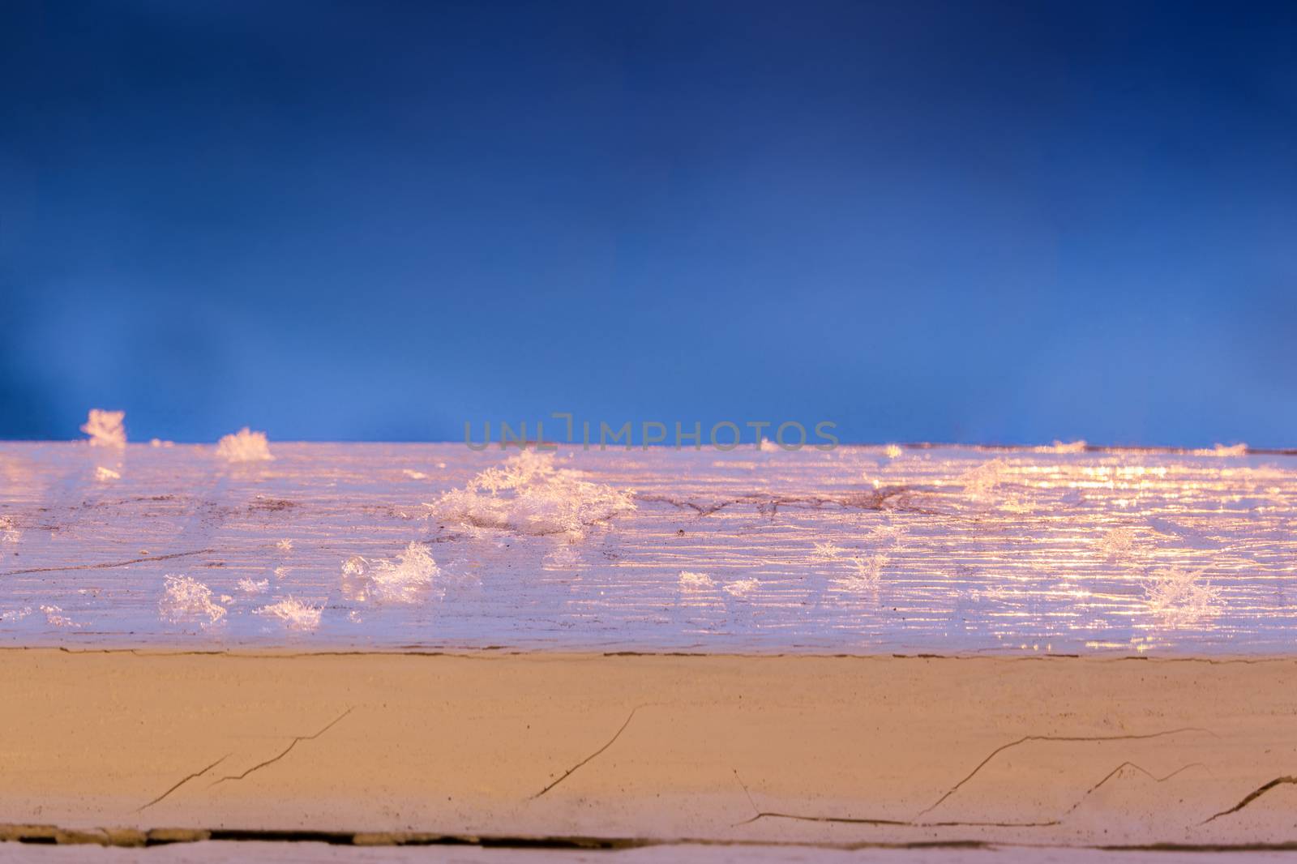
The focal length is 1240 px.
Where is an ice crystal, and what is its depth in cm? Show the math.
Pixel: (532, 500)
Opposite edges: (428, 505), (631, 500)
Size in pixels = √((631 − 428)² + (505 − 500)²) = 203 px
Physical size ≈ 1.3 cm
Depth = focal length × physical size ÷ size in pixels = 1240 × 1.3 ÷ 203 = 7.9 cm
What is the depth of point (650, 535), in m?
0.078
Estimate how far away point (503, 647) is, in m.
0.073
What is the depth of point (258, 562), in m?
0.076
